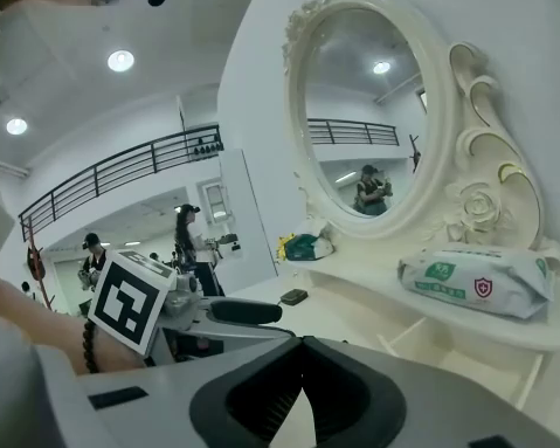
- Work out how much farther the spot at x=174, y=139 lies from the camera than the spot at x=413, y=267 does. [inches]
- Roughly 136.2 inches.
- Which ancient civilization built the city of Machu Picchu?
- The Inca built Machu Picchu in the 15th century.
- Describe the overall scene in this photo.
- A gripper is held over a white dressing table with a decorated mirror, a white and green packet and a few small items on it. Behind it is a large white room with people standing around and a dark railing on an upper level. Round lights are on in the ceiling.
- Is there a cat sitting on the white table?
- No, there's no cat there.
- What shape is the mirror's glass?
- The glass is oval.
